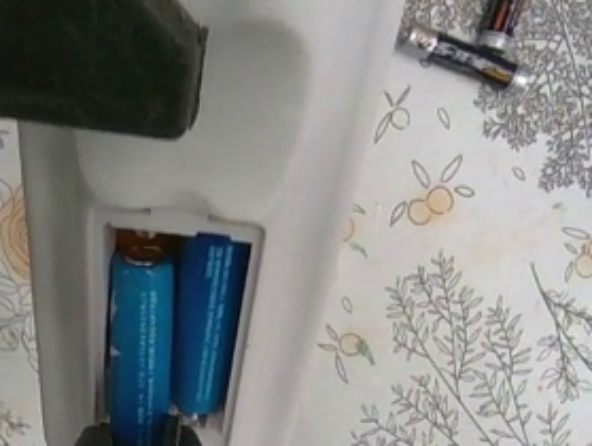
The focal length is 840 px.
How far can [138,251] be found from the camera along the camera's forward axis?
0.12 m

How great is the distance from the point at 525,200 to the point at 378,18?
0.22m

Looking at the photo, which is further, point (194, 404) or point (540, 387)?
point (540, 387)

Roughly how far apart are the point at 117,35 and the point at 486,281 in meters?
0.24

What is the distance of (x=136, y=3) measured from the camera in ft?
0.29

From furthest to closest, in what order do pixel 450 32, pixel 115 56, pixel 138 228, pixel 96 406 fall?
pixel 450 32 > pixel 96 406 > pixel 138 228 > pixel 115 56

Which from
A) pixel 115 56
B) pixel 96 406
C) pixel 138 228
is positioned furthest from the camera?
pixel 96 406

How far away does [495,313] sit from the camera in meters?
0.31

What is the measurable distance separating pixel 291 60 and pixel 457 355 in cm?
22.7

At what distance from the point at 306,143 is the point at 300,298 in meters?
0.03

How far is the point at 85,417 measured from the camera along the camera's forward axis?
0.14 m

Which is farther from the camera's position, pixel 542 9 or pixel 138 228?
pixel 542 9

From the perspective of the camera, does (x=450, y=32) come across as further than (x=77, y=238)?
Yes

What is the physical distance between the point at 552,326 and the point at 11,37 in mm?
262

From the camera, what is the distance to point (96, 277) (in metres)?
0.12

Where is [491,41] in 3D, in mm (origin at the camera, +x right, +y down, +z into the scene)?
(62, -58, 295)

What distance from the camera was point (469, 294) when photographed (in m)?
0.31

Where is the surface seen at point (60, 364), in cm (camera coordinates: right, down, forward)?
(-4.0, 2.4, 13.7)

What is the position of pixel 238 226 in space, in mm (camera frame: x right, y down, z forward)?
(-8, 1, 116)

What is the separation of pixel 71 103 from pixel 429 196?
0.22 meters

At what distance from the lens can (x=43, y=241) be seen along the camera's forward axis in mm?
124

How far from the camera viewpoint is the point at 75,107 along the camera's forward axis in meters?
0.10

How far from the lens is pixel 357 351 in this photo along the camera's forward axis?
0.998 ft
